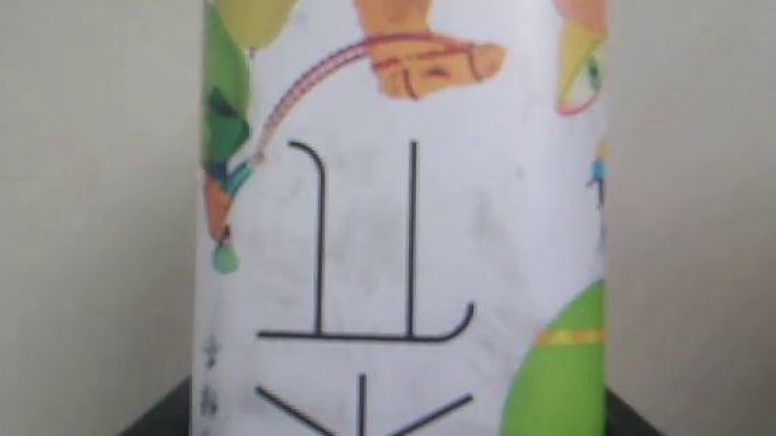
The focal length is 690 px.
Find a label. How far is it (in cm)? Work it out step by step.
Location: (398, 286)
Endpoints: (197, 269), (603, 271)
Span in pixels = √((603 - 197)² + (271 - 269)²) = 406 px
Actual span ≈ 5.3 cm
Depth = focal length · actual span / span in pixels = 690 · 5.3 / 406 = 9.0 cm
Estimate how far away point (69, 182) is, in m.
0.197
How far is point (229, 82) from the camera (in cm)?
8.6
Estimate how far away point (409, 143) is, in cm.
8.3
